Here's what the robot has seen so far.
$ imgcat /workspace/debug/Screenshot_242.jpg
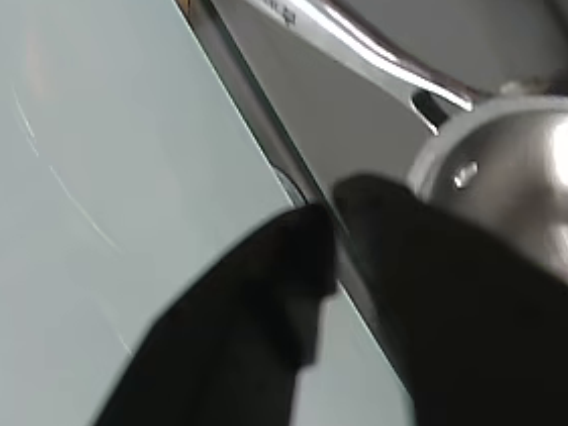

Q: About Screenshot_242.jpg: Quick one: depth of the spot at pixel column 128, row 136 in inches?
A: Roughly 21.8 inches from the viewpoint.
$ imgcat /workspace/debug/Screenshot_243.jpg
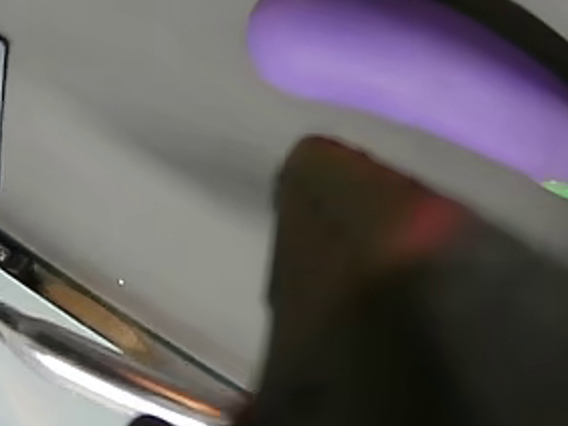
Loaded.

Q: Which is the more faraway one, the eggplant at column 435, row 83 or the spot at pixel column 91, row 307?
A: The spot at pixel column 91, row 307.
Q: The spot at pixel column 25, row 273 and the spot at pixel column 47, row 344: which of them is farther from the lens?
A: The farther one is the spot at pixel column 25, row 273.
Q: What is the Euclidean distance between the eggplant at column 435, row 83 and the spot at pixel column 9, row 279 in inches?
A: That's roughly 15.5 inches.
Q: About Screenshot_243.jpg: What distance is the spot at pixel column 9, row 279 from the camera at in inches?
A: Approximately 21.8 inches.
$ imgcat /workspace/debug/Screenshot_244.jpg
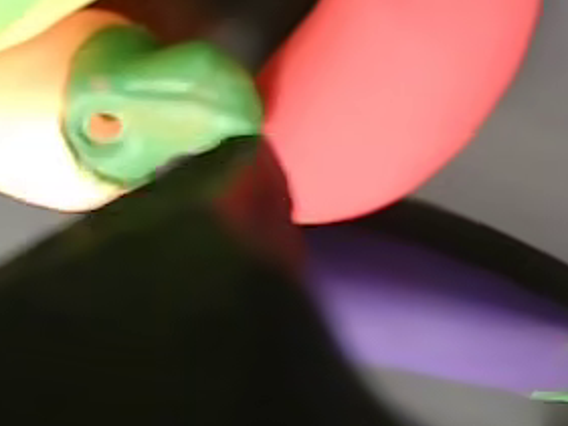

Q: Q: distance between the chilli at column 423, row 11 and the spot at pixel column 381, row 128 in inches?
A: Roughly 1.0 inches in a straight line.
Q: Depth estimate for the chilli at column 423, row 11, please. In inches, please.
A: Depth: 5.6 inches.
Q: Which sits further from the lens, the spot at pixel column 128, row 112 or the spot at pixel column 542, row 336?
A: The spot at pixel column 542, row 336 is the farther one.
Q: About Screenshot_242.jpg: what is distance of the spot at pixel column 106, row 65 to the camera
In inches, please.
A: Its depth is about 21.5 inches.
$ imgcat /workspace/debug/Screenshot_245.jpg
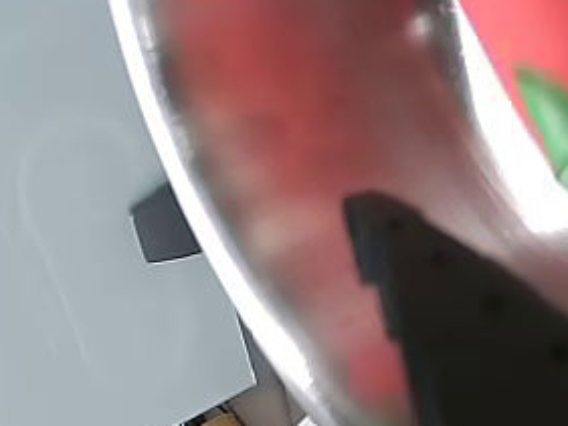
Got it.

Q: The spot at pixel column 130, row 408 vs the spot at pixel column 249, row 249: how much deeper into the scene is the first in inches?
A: By about 12.5 inches.
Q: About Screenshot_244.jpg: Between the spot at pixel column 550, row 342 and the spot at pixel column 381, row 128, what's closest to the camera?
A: It looks like the spot at pixel column 381, row 128 is nearer.
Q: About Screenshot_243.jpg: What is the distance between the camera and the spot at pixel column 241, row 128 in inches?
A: 13.8 inches from the camera.
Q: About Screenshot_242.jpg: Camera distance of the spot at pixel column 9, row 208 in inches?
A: It's about 20.4 inches away.
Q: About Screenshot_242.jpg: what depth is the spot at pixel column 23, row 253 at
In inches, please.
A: Looks like 20.5 inches.
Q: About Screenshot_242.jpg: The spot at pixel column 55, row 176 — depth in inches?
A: Maybe 20.9 inches.
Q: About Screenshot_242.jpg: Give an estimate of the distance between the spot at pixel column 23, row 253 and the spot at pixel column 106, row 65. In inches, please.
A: My estimate is 5.1 inches.
